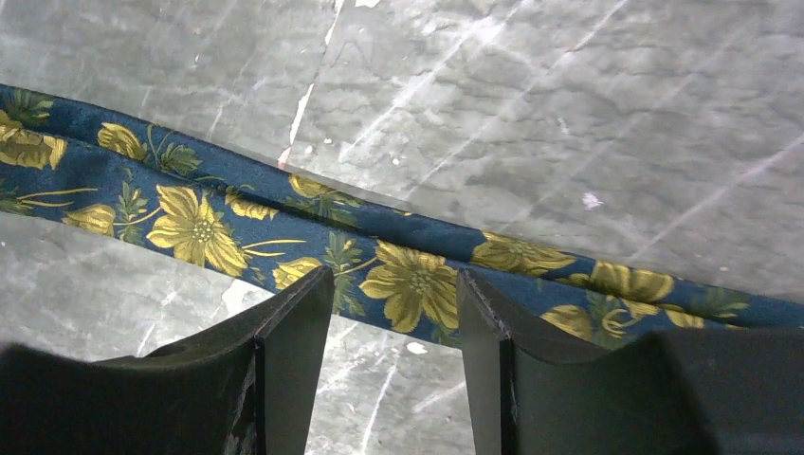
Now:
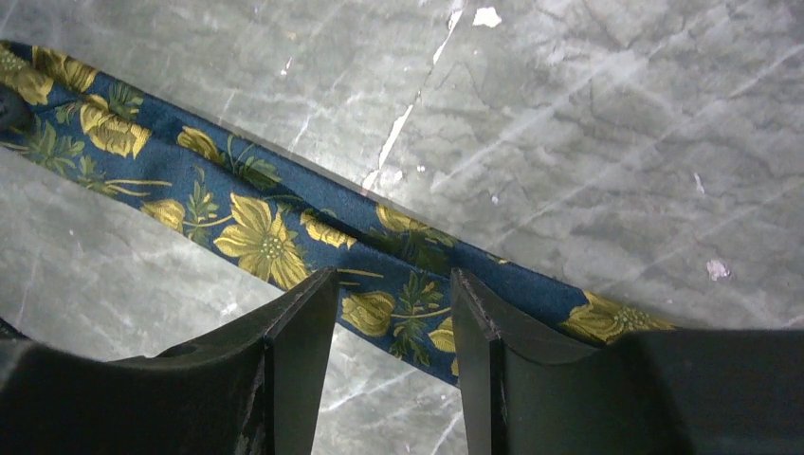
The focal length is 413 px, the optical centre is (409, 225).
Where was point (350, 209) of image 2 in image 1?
[266, 181]
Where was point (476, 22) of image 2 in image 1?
[358, 4]
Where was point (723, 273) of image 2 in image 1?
[596, 203]
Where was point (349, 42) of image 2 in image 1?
[249, 31]
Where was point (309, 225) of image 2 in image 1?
[234, 203]
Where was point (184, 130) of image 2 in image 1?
[103, 126]
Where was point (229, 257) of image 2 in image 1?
[164, 249]
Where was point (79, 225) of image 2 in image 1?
[9, 235]
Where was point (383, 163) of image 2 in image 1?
[294, 140]
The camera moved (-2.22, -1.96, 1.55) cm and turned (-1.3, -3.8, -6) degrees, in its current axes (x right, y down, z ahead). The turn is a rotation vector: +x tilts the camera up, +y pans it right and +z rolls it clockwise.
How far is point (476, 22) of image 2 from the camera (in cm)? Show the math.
Match in image 1: (358, 4)
Lens distortion: small
With the camera's turn undone = (358, 4) rotated by (1.3, 3.8, 6) degrees = (409, -10)
Shift in x = 409 - 476 = -67 px
Pixels from centre = 409 - 409 = 0 px
Depth = (focal length * move right - pixels from centre * move ahead) / shift = (413 * (-2.22) - 0 * 1.55) / (-67) = (-916.86 - 0) / (-67) = -916.86 / (-67) = 13.7 cm
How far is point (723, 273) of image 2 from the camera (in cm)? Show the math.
Match in image 1: (596, 203)
Lens distortion: small
With the camera's turn undone = (596, 203) rotated by (1.3, 3.8, 6) degrees = (632, 215)
Shift in x = 632 - 723 = -91 px
Pixels from centre = 632 - 409 = 223 px
Depth = (focal length * move right - pixels from centre * move ahead) / shift = (413 * (-2.22) - 223 * 1.55) / (-91) = (-916.86 - 345.65) / (-91) = -1262.51 / (-91) = 13.9 cm
